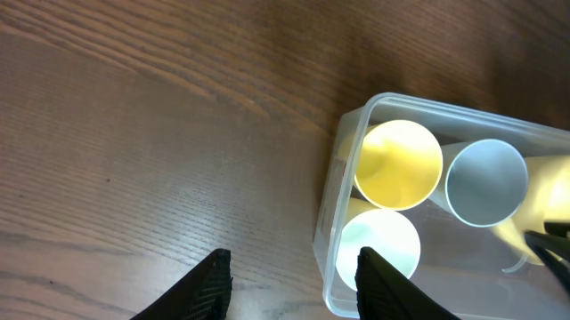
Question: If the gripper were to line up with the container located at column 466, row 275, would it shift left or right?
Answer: Right.

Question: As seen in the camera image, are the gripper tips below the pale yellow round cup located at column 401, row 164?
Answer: Yes.

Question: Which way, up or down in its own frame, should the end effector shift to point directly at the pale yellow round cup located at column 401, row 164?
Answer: Down.

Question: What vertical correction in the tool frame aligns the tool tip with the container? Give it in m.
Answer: Down: 0.217 m.

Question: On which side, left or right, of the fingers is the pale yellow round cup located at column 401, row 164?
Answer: Right.

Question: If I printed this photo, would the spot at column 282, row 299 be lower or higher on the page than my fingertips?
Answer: Lower.

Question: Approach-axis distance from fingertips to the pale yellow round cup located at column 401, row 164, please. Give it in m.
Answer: 0.185 m.

